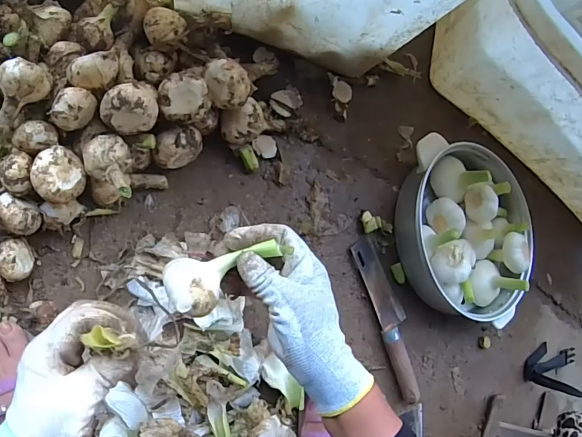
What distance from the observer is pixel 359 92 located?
0.625 meters

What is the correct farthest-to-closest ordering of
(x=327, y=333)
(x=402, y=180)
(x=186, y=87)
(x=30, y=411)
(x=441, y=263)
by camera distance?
(x=402, y=180)
(x=441, y=263)
(x=186, y=87)
(x=327, y=333)
(x=30, y=411)

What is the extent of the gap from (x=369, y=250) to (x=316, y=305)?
28.5 centimetres

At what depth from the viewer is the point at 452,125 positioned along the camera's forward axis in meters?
0.666

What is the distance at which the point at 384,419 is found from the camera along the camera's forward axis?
32.2 centimetres

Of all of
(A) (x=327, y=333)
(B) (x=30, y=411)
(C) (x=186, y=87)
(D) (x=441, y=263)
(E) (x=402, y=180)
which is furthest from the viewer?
(E) (x=402, y=180)

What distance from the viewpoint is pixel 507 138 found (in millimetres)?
673

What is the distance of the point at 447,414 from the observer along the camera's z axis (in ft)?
2.052

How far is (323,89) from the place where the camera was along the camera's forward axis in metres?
0.608

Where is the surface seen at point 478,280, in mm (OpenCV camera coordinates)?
(279, 71, 596)

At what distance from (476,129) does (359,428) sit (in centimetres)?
54.4

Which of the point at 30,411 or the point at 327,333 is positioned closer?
the point at 30,411

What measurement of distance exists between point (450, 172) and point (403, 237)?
0.127 metres

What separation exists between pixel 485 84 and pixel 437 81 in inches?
3.45

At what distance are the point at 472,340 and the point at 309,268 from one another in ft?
1.448

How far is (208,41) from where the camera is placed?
0.497 meters

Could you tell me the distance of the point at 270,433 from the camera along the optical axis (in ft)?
1.638

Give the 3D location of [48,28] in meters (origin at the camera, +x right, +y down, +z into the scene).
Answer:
(-0.252, -0.234, 0.422)

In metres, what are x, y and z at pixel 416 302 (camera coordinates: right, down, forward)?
(0.187, 0.109, 0.617)

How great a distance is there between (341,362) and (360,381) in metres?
0.023

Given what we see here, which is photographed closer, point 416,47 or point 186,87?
point 186,87

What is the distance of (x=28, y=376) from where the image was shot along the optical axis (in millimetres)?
224

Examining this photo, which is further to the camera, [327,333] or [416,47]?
[416,47]
